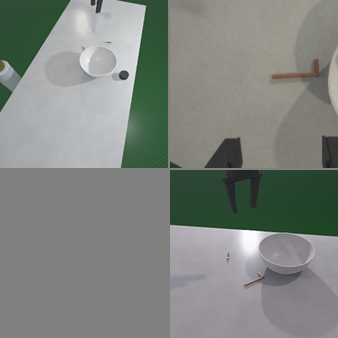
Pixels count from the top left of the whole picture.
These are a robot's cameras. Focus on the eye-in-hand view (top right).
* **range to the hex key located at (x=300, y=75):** 13.3 inches
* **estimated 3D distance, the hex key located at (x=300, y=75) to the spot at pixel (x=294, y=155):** 5.4 inches
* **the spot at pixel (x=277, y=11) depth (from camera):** 12.4 inches
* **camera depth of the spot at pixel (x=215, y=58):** 13.9 inches
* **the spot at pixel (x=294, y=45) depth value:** 13.0 inches
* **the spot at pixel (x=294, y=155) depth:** 15.7 inches
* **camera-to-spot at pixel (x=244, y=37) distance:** 13.2 inches
